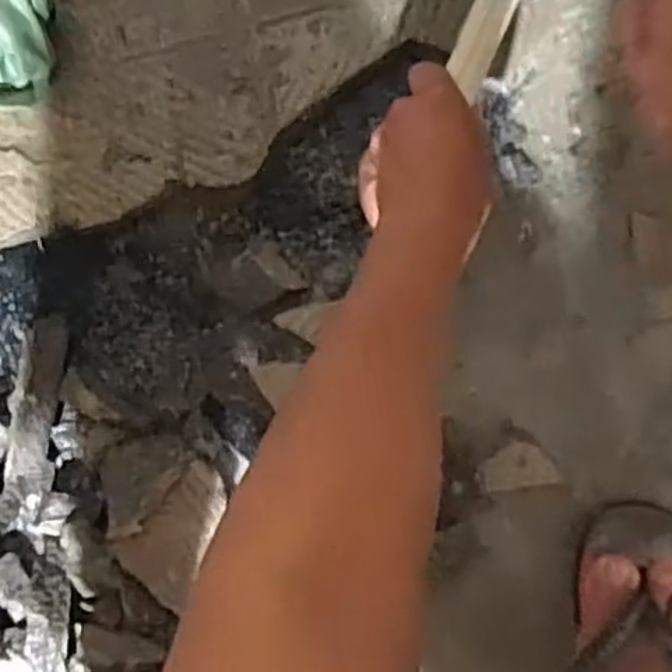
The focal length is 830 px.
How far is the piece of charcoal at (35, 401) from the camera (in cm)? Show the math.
Edges: (49, 315), (28, 508)
Actual size ~ 14.7 cm
Size in pixels = sqrt((49 - 28)**2 + (508 - 315)**2) = 194 px
Depth = focal length * actual size / size in pixels = 830 * 14.7 / 194 = 62.9 cm
